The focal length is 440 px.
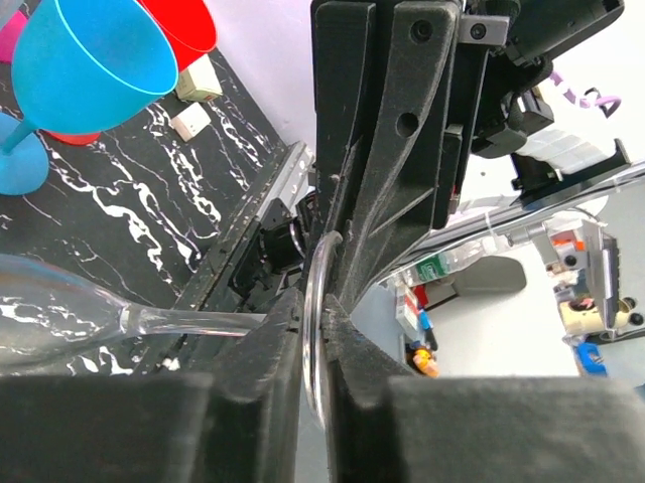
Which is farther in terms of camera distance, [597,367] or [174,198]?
[597,367]

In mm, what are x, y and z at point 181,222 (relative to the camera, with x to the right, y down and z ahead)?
(-159, -21, 491)

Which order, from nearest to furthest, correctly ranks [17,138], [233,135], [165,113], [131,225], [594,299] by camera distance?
[17,138], [131,225], [165,113], [233,135], [594,299]

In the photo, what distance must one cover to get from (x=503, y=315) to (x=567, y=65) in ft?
8.186

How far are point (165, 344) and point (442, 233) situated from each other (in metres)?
0.595

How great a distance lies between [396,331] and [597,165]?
520mm

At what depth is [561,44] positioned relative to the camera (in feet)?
0.813

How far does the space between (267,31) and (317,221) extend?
2.056 feet

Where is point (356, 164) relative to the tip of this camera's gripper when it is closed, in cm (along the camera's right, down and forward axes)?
(1.8, -5.0, 2.3)

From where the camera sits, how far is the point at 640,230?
9.236 ft

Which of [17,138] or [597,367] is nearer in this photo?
[17,138]

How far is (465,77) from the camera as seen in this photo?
0.186 m

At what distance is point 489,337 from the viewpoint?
2.810 m

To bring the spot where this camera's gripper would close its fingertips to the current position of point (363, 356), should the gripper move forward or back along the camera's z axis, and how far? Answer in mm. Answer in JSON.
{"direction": "back", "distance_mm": 61}

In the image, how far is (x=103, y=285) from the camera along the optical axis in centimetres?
38.1

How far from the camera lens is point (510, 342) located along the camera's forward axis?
2715 millimetres

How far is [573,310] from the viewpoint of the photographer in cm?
268.6

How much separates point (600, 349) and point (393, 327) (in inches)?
89.14

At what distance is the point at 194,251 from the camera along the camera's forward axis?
0.493m

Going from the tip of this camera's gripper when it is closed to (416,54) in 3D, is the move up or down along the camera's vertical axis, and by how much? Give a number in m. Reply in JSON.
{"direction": "up", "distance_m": 0.087}

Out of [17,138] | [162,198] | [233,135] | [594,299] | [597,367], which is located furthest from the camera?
[597,367]

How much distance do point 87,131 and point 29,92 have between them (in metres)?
0.040

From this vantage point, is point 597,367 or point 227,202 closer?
point 227,202

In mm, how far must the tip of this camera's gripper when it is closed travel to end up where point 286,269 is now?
444

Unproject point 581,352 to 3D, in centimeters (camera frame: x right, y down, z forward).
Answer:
(149.5, 64.4, 251.3)

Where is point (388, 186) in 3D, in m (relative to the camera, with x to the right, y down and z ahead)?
(0.025, -0.021, 0.168)

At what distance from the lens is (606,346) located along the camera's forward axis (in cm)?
253.3
